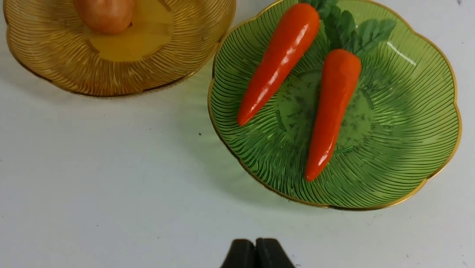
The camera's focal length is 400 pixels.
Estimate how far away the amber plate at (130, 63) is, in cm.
42.5
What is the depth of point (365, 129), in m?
0.439
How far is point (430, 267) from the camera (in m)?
0.379
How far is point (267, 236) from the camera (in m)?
0.387
